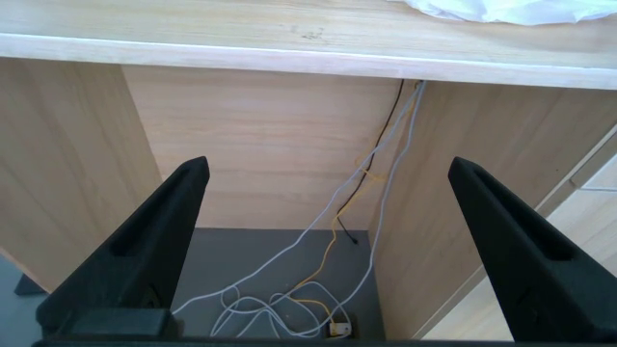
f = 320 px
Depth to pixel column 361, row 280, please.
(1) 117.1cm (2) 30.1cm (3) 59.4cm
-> (1) 117.1cm
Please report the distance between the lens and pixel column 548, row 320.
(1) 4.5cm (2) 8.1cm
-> (2) 8.1cm
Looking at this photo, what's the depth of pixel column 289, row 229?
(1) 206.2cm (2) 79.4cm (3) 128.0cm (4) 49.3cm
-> (3) 128.0cm
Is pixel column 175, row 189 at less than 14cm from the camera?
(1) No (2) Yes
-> (2) Yes
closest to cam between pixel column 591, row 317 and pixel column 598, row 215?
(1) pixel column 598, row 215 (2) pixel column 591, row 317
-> (2) pixel column 591, row 317
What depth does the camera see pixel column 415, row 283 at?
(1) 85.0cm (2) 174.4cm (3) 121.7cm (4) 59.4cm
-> (1) 85.0cm
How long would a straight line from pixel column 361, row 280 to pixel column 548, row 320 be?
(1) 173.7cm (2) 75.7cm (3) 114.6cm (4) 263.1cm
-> (3) 114.6cm
